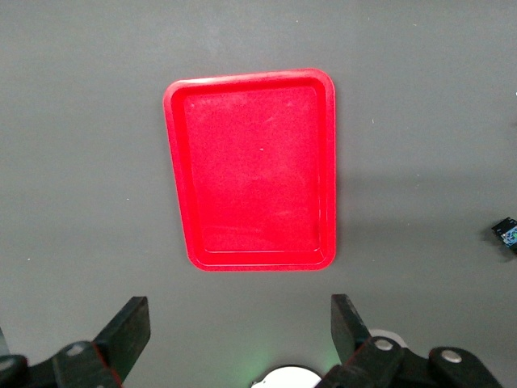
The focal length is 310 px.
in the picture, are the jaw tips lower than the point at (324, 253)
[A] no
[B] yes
[B]

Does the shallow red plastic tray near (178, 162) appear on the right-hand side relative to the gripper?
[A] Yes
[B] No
[B]

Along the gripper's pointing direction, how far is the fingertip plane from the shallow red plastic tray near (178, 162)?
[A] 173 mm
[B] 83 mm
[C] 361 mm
[C]

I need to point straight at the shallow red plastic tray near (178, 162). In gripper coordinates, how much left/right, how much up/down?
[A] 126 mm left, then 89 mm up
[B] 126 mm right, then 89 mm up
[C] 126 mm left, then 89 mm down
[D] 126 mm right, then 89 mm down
[A]

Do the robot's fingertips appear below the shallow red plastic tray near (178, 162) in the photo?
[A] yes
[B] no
[A]

